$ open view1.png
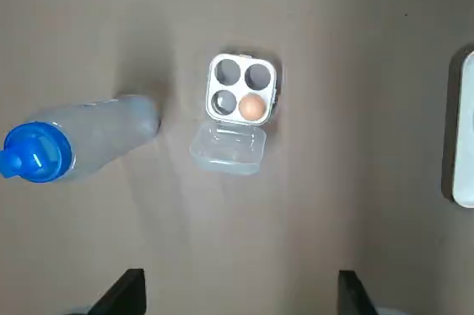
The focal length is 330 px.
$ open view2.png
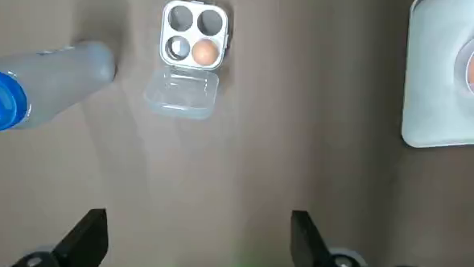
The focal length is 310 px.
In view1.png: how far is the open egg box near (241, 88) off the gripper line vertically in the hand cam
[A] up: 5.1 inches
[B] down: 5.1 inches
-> A
